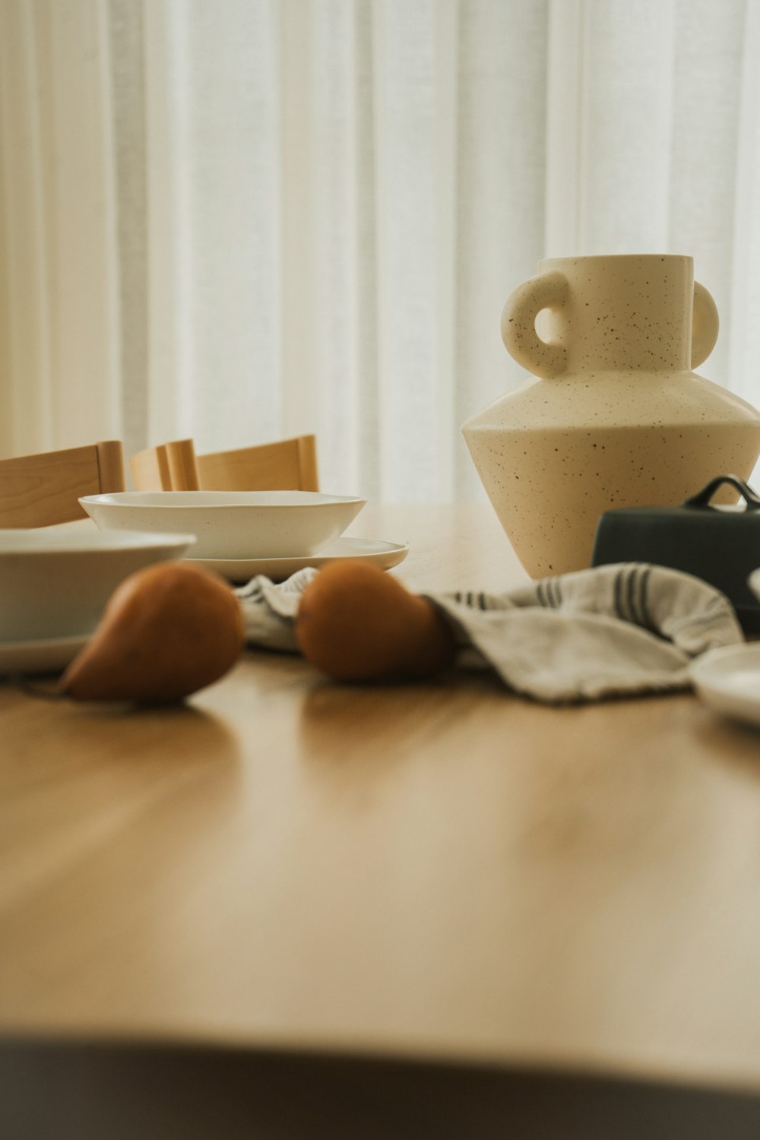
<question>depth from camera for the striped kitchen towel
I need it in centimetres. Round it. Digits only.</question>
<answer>102</answer>
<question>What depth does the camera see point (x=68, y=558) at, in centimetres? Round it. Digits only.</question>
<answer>101</answer>
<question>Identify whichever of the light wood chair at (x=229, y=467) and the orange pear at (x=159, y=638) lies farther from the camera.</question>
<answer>light wood chair</answer>
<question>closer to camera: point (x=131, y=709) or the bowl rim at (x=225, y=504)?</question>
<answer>point (x=131, y=709)</answer>
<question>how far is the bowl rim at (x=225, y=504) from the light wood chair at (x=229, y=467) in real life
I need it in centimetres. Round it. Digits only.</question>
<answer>84</answer>
